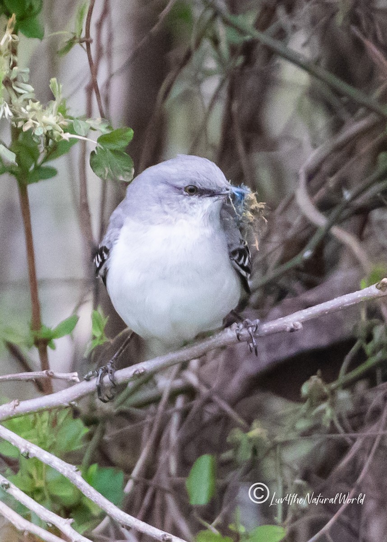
### depth of the bird at (175, 254)
It's roughly 412 millimeters from the lens.

### I'm wondering whether the bird at (175, 254) is less wide than 30 millimeters.
no

